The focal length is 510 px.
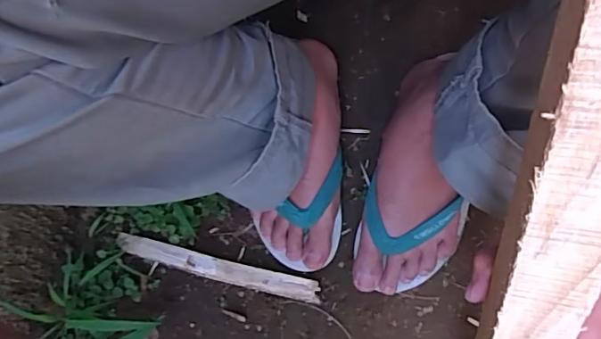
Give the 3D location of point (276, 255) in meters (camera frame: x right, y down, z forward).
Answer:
(-0.026, 0.096, 0.568)

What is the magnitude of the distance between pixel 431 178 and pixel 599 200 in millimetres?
321

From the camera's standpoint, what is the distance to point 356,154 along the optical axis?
59.0cm

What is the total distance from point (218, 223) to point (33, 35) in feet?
1.342

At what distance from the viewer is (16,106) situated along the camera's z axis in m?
0.226

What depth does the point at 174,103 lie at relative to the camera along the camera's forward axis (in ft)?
0.999

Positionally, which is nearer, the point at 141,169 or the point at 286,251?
the point at 141,169

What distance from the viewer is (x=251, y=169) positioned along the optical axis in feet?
1.400

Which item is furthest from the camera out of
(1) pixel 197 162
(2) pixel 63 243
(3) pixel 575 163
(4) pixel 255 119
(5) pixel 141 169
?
(2) pixel 63 243

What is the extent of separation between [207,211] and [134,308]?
0.438 feet

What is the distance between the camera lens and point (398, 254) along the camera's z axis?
0.531 metres

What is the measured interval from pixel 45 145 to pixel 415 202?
1.172ft

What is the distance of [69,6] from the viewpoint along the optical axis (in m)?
0.220

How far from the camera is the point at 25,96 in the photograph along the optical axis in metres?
0.227

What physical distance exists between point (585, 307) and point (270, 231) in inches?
14.92

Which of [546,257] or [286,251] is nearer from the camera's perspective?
[546,257]

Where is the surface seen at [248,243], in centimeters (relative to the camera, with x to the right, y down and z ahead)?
(-6.1, 8.7, 59.4)

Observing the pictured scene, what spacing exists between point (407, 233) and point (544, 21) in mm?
281

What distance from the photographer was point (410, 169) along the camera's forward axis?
0.494 metres

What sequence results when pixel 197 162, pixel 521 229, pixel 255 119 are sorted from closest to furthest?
pixel 521 229
pixel 197 162
pixel 255 119

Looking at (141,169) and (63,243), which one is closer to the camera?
(141,169)

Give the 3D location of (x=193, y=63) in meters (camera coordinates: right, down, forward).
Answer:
(-0.068, -0.067, 0.325)

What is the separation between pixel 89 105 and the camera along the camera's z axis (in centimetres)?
25.0
